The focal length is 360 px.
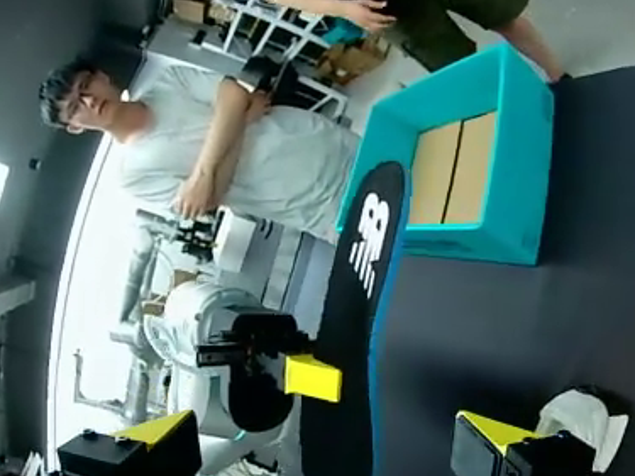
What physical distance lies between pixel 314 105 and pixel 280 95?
709 millimetres

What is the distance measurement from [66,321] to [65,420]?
1.490 meters

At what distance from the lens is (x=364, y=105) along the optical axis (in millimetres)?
3197

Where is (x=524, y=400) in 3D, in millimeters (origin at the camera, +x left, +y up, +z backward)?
(-267, -201, -366)

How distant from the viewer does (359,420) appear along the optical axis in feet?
0.610

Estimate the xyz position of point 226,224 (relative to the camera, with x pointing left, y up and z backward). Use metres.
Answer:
(0.549, 0.089, -2.098)

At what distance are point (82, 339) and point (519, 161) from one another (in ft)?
16.418

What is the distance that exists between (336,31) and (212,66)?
192.7 centimetres

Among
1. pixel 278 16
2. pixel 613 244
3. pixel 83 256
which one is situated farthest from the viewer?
pixel 83 256

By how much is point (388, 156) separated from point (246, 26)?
14.087 feet

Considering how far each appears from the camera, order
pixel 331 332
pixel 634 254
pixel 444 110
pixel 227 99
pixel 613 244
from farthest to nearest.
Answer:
pixel 227 99, pixel 444 110, pixel 613 244, pixel 634 254, pixel 331 332

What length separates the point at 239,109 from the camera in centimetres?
93.3

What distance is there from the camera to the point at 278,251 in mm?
1466

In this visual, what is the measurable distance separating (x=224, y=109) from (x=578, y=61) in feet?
5.177

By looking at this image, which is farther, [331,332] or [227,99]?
[227,99]

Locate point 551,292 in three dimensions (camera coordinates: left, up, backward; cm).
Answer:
(-30.6, -6.1, -39.0)

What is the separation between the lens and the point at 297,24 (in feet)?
11.959

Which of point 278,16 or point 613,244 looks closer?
point 613,244

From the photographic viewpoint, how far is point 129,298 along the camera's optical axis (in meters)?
1.358

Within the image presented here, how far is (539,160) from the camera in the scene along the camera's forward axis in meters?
0.429

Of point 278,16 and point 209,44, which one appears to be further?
point 209,44

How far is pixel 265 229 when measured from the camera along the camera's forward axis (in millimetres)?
1750

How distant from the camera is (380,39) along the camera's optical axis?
3141mm
